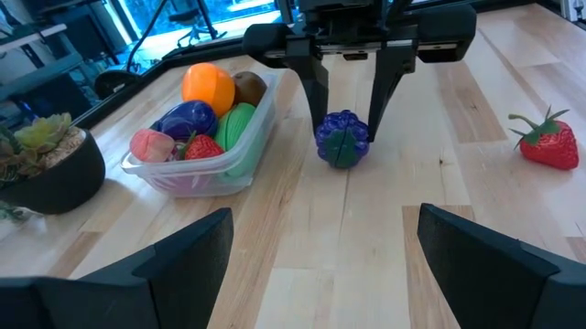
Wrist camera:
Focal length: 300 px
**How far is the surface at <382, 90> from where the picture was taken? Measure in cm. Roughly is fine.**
24

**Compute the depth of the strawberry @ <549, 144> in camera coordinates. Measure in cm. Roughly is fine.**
20

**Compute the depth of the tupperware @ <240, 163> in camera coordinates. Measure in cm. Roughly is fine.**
26

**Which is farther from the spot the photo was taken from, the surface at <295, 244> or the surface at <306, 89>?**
surface at <306, 89>

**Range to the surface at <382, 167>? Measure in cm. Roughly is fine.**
26

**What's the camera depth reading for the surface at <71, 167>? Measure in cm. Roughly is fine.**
30

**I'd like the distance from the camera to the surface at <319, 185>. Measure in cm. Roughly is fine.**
26

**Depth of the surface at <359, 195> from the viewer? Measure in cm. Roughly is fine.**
24

